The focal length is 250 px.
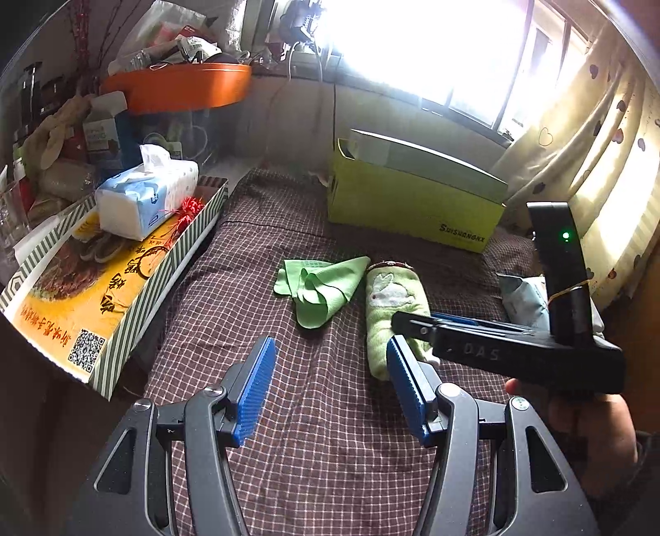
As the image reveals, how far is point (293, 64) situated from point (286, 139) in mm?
173

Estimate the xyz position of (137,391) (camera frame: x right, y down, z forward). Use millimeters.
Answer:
(-145, 87, 138)

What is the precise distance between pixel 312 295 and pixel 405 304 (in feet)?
0.269

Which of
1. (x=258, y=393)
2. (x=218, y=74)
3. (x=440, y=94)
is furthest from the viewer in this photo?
(x=440, y=94)

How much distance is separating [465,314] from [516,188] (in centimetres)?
44.4

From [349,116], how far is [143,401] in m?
0.544

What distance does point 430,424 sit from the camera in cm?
6.3

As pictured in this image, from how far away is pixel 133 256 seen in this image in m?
0.231

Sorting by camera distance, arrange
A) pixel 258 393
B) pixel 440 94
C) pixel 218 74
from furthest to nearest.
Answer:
pixel 440 94 → pixel 218 74 → pixel 258 393

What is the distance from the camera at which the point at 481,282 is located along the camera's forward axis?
0.322m

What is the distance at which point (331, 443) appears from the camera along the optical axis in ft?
0.487

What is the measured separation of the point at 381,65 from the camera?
1.276 ft

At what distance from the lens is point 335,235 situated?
320 mm

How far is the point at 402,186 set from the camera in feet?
1.015

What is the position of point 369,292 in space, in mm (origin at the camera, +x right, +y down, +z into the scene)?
(38, 15, 235)

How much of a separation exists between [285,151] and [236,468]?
537mm

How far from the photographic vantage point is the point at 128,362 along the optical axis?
0.156 metres

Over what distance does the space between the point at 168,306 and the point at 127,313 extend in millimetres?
71

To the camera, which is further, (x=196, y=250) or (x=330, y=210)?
(x=330, y=210)

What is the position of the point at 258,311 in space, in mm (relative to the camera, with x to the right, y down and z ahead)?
(-61, 31, 216)

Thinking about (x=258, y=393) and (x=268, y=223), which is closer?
(x=258, y=393)

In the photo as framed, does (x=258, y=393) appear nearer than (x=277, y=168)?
Yes

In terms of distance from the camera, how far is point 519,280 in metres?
0.262
